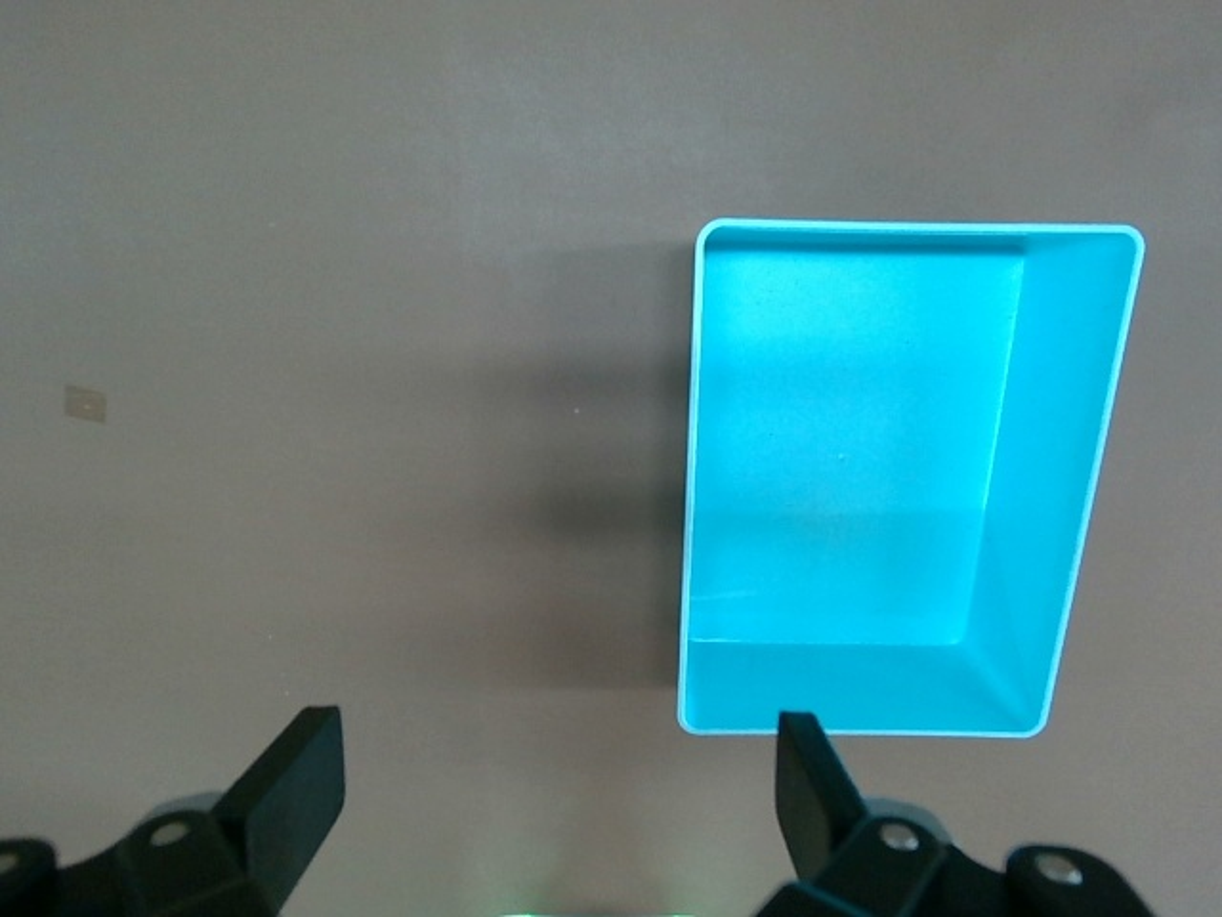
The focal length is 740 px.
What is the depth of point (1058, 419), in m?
0.456
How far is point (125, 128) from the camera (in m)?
0.473
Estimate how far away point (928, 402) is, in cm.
52.0
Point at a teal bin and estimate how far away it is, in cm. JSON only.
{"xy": [905, 381], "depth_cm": 51.5}
